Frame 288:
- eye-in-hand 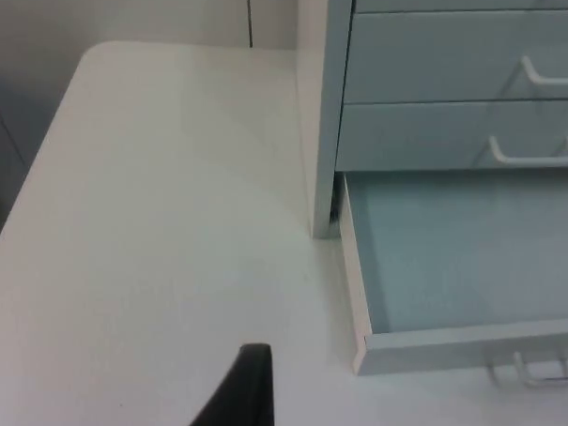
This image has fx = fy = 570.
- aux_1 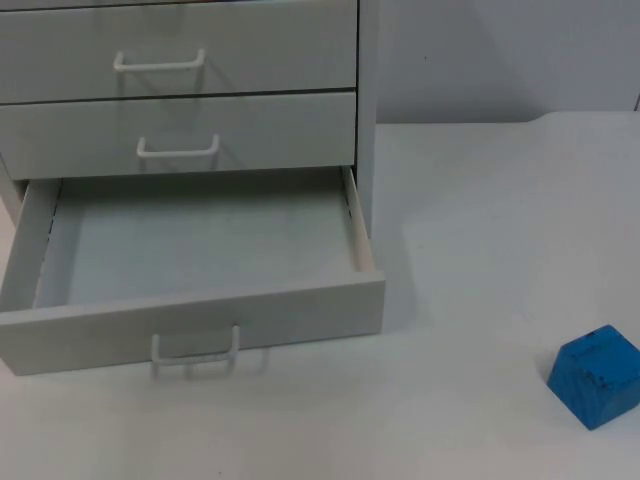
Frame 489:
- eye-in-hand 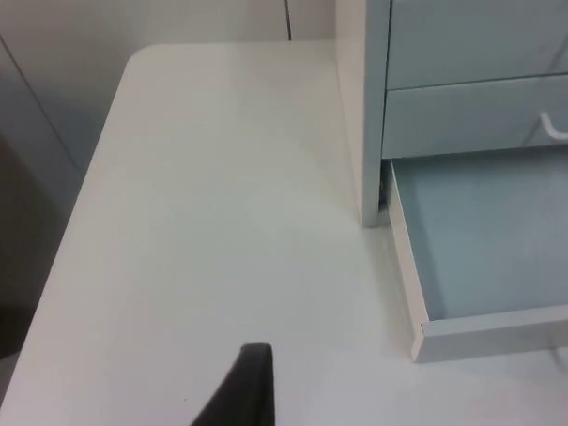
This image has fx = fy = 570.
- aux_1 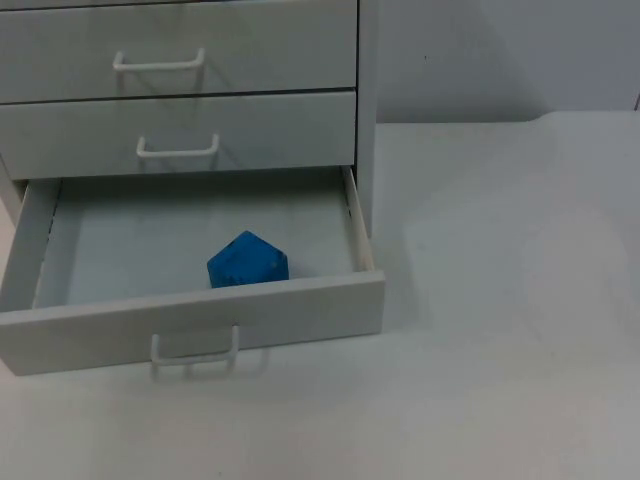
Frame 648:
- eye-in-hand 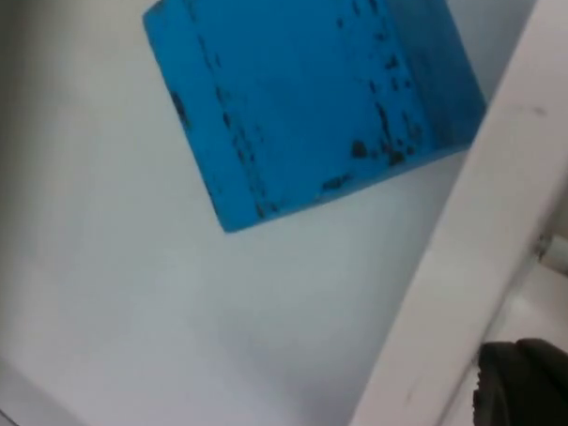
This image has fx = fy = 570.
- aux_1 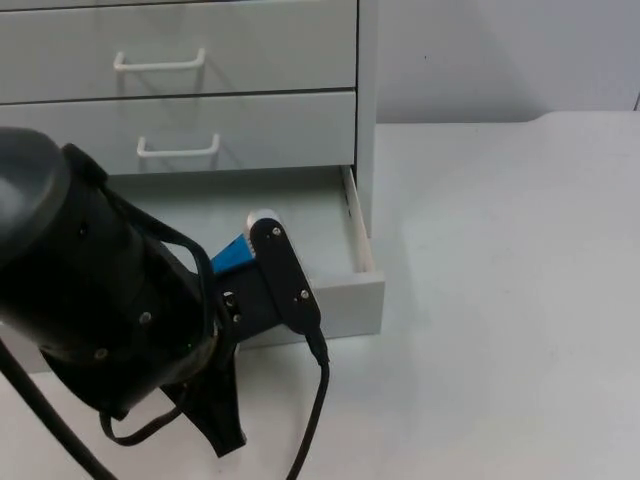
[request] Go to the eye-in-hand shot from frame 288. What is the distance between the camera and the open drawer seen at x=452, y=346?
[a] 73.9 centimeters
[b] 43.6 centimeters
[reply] [b]
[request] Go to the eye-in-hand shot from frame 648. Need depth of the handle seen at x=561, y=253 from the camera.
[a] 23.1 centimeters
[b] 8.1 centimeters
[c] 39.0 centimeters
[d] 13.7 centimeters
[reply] [d]
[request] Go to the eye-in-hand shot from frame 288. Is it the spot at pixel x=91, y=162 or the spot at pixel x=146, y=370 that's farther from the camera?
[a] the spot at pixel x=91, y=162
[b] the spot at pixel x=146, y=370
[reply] [a]
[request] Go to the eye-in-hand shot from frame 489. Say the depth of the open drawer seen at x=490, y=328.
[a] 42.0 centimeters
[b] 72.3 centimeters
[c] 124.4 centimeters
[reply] [a]
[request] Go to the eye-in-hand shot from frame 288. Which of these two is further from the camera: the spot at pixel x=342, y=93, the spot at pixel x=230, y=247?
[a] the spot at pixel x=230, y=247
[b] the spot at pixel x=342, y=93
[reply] [a]
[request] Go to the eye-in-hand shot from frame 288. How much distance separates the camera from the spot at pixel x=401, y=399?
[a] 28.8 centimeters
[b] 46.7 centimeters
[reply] [b]
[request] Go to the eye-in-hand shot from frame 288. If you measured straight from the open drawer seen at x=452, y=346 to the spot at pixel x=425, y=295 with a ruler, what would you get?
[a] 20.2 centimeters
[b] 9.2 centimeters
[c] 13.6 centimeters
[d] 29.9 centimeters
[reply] [b]
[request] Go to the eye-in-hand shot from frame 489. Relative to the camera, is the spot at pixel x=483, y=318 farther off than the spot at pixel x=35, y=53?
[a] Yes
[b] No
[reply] [b]
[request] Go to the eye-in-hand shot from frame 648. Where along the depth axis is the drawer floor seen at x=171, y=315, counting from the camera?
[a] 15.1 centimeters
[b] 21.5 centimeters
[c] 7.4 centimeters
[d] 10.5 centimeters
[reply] [b]
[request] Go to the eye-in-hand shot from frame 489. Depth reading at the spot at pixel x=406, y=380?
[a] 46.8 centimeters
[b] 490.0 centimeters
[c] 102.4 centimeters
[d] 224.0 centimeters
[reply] [a]
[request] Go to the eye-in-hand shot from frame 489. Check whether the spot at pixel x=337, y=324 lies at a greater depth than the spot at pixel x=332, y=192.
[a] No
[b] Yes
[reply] [a]
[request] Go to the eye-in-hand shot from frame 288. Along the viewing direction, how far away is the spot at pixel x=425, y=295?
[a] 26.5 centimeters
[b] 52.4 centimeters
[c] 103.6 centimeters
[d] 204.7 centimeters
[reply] [b]
